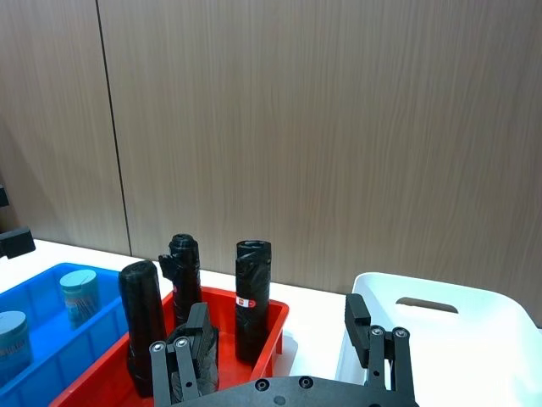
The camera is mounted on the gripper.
Prompt: In this image, which is closer: point <229, 227> or point <427, 218>?
Response: point <427, 218>

Prompt: what is the distance from camera to point <323, 220> minus the distance to point <25, 347>
(in inches)
Response: 7.0 in

Prompt: How far off is point <283, 170> from whoever took this picture? (in inches)
Response: 22.8 in

Prompt: For this image, determine the depth of point <196, 123>. (in inches)
Response: 23.6 in

Prompt: Under 10 in from the camera, point <525, 203>? Yes or no?
Response: no

